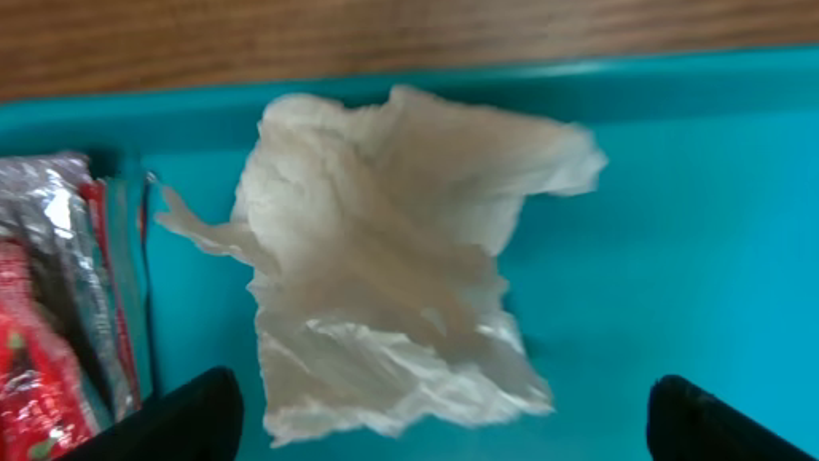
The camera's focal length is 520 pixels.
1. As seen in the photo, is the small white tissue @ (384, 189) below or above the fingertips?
In the photo, the small white tissue @ (384, 189) is above the fingertips.
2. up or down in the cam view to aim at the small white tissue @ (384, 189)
Move the hand up.
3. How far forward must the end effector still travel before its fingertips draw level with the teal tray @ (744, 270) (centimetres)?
About 4.0 cm, forward only.
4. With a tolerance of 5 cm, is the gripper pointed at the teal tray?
No.
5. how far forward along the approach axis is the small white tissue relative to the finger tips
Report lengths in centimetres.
That'd be 2.0 cm.
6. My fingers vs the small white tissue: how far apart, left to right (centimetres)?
1.1 cm to the left to line up with the small white tissue.
